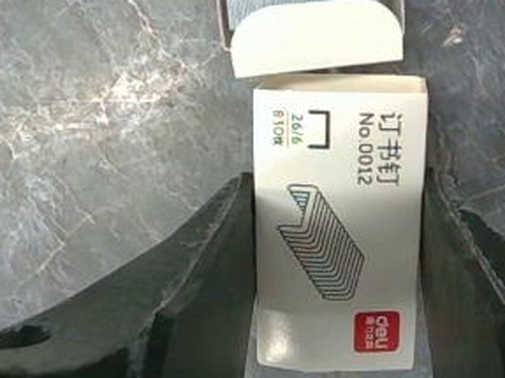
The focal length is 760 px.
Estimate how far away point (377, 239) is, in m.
0.14
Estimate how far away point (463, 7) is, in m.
0.15
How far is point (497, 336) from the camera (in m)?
0.07
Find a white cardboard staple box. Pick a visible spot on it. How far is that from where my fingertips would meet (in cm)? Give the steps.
Where the fingertips would meet: pixel (336, 192), depth ≈ 15.0 cm
White cardboard staple box: pixel (340, 122), depth ≈ 13.1 cm
Ahead = object depth − fingertip depth = 13.1 − 15.0 = -1.9 cm
Right of the fingertips ≈ 0.1 cm
Down from the fingertips ≈ -1.4 cm
Straight-line distance = √(ahead² + right² + down²) = √((-1.9)² + 0.1² + (-1.4)²) = 2.4 cm
